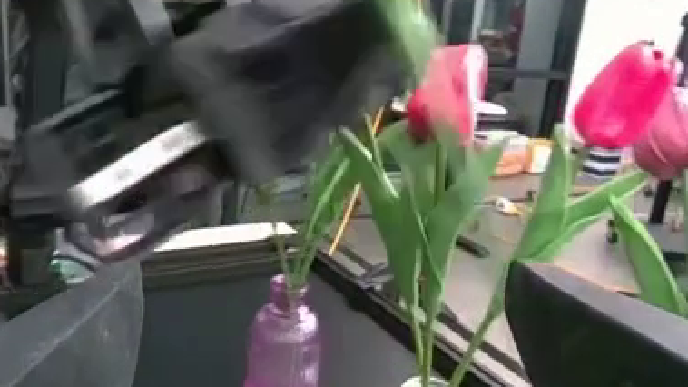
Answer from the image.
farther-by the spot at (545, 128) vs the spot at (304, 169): 208.1 inches
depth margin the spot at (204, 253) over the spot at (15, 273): 7.2 inches
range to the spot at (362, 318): 27.7 inches
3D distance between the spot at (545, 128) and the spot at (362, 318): 202.8 inches
